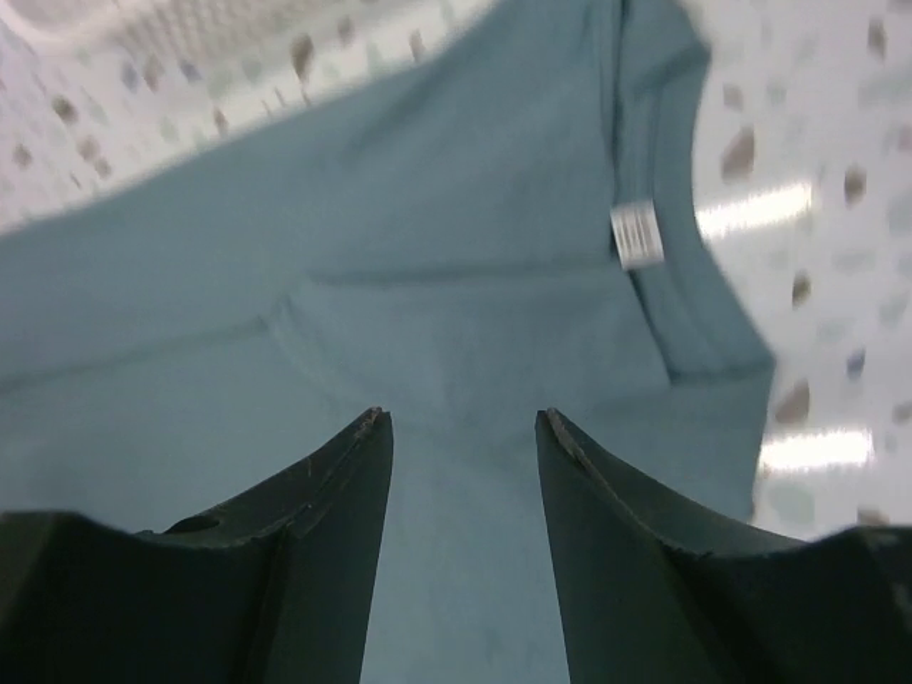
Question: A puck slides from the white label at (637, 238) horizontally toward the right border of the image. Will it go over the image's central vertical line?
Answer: no

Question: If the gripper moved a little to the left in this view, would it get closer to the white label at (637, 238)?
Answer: no

